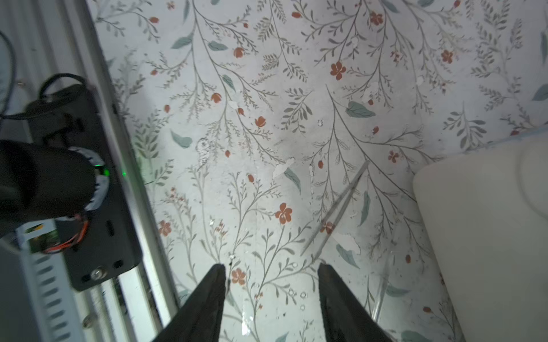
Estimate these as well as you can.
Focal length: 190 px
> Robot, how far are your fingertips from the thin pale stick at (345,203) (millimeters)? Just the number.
139
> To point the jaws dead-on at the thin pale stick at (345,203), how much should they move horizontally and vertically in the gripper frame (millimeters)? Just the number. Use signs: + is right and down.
[82, 39]
